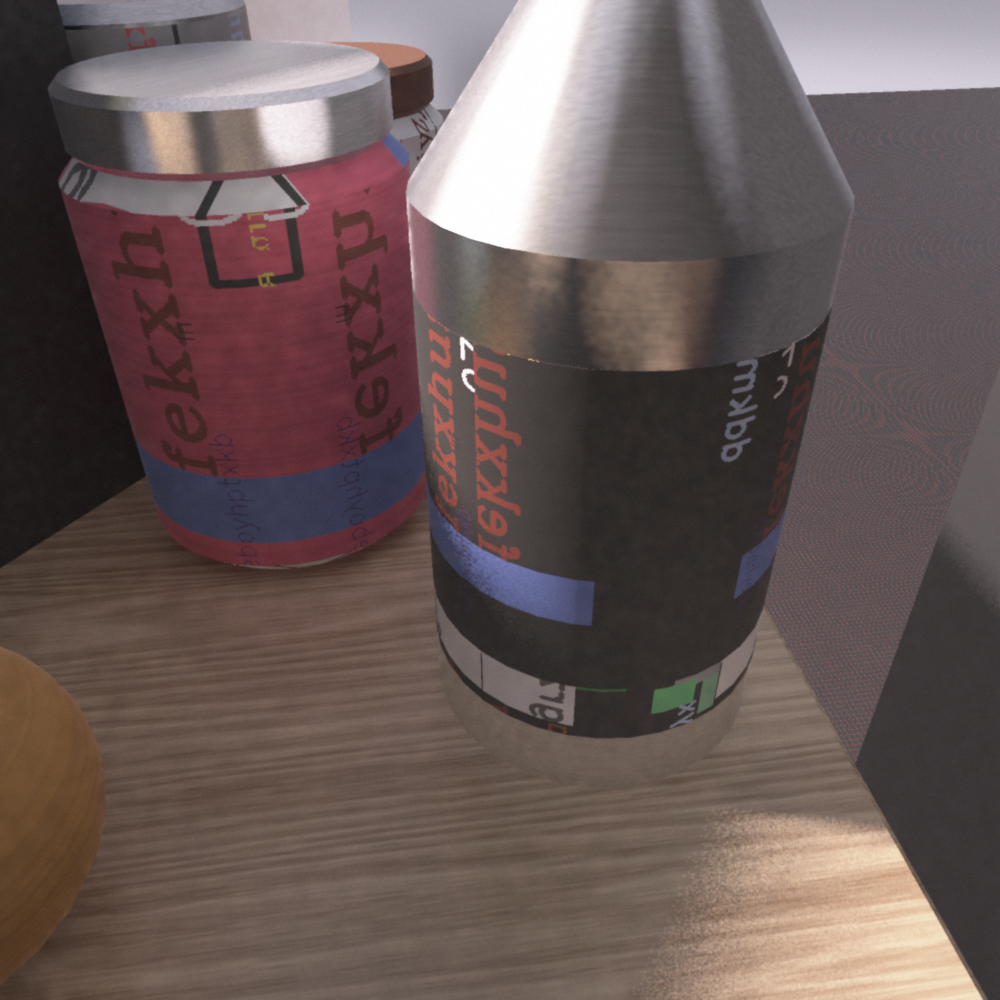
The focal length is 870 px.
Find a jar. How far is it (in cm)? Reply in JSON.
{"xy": [253, 288], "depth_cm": 17.7}
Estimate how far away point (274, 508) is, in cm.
20.9
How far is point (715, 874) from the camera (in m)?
0.16
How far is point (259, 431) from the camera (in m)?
0.20
